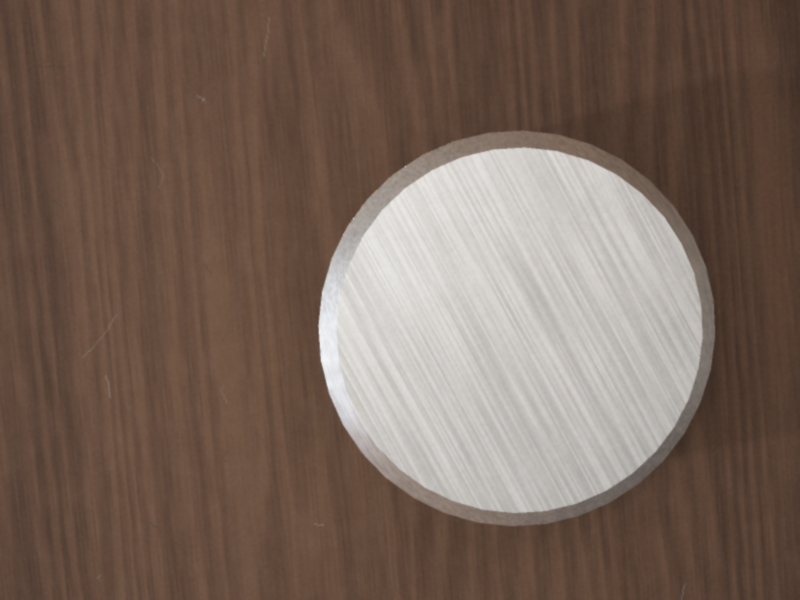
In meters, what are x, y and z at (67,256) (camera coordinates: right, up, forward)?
(-0.082, 0.011, 0.229)

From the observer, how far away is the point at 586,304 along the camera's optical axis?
0.639 ft

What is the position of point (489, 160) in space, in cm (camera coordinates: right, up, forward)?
(1.9, 2.9, 19.3)

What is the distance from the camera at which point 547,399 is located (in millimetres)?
196

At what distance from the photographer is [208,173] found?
22.8 cm

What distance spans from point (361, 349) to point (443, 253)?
0.087 feet

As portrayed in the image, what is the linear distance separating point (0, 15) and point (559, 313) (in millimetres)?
152

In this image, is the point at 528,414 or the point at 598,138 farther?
the point at 598,138

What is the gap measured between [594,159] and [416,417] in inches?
2.59

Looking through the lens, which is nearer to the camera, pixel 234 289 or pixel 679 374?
pixel 679 374

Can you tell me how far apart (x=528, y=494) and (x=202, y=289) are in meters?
0.094

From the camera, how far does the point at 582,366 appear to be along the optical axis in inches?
7.69

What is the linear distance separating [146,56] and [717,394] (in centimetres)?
16.3

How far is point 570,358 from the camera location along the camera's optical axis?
19.5 cm

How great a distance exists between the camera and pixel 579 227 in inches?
7.63

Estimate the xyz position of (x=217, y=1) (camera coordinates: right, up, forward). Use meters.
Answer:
(-0.044, 0.073, 0.226)

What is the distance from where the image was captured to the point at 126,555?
0.233 meters

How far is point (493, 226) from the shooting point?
0.636 ft

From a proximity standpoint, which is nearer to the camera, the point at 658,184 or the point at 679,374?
the point at 679,374

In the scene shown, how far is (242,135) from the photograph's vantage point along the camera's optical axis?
0.746ft
